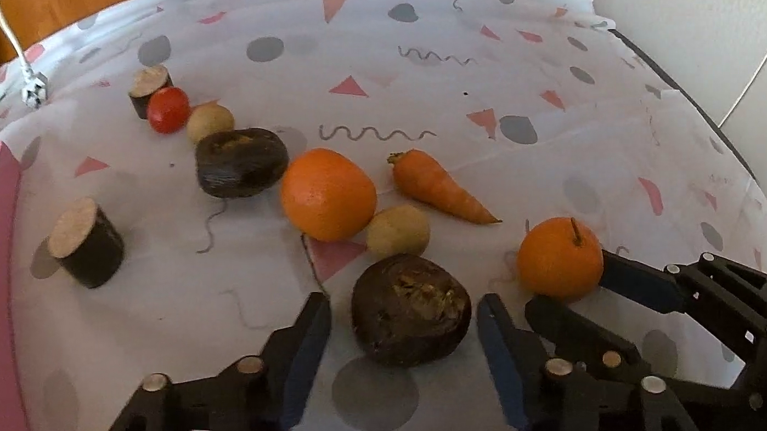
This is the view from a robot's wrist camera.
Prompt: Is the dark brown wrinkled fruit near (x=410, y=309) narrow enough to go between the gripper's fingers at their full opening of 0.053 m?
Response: yes

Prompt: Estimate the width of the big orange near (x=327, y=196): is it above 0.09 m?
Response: no

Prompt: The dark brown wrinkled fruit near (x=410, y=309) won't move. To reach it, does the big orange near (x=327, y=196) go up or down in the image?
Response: down

